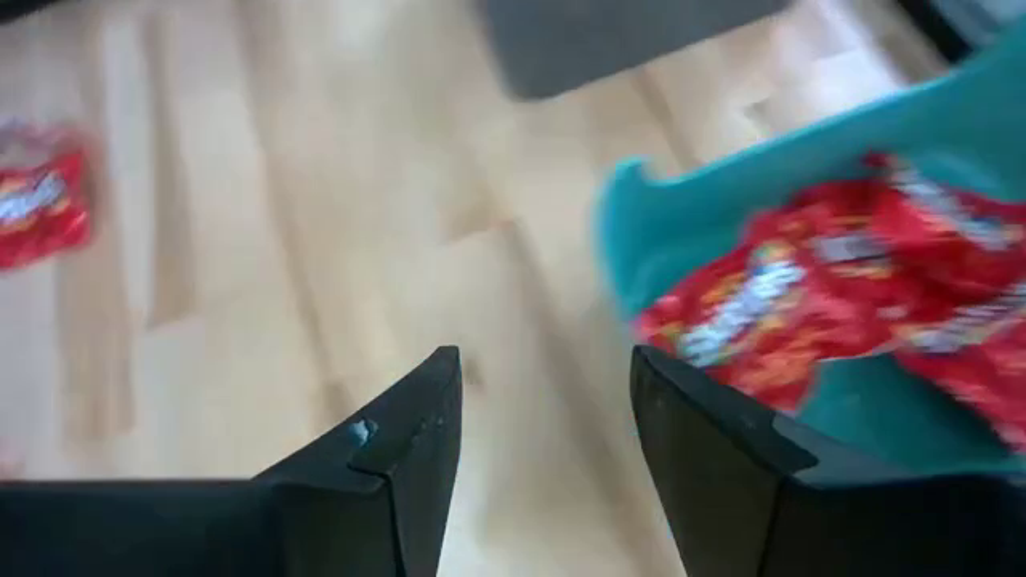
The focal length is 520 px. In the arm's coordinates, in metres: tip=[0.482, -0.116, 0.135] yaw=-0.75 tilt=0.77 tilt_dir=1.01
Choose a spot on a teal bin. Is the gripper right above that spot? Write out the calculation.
Teal bin: pixel (949, 122)
Spot straight below the gripper: (588, 439)
Offset right in the image ≈ 0.161 m
Offset up in the image ≈ 0.123 m
Image right, in the arm's axes = (cos(yaw), sin(yaw)) = (cos(-0.75), sin(-0.75)) = (0.732, -0.682)
Image up, in the arm's axes = (-sin(yaw), cos(yaw)) = (0.682, 0.732)
Move = offset right · image right + offset up · image up = 0.161 · (0.732, -0.682) + 0.123 · (0.682, 0.732) = (0.202, -0.020) m
New position = tip + move = (0.482, -0.116) + (0.202, -0.020) = (0.684, -0.136) m
Distance to move = √(0.202² + (-0.020)²) = 0.203 m
Lined up (within 0.02 m)? 0.203 ≥ 0.02, so no
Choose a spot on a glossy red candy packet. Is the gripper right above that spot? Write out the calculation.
Glossy red candy packet: pixel (44, 209)
Spot straight below the gripper: (588, 439)
Offset right in the image ≈ -0.306 m
Offset up in the image ≈ 0.130 m
Image right, in the arm's axes = (cos(yaw), sin(yaw)) = (cos(-0.75), sin(-0.75)) = (0.732, -0.682)
Image up, in the arm's axes = (-sin(yaw), cos(yaw)) = (0.682, 0.732)
Move = offset right · image right + offset up · image up = -0.306 · (0.732, -0.682) + 0.130 · (0.682, 0.732) = (-0.135, 0.304) m
New position = tip + move = (0.482, -0.116) + (-0.135, 0.304) = (0.347, 0.188) m
Distance to move = √((-0.135)² + 0.304²) = 0.333 m
Lined up (within 0.02 m)? 0.333 ≥ 0.02, so no
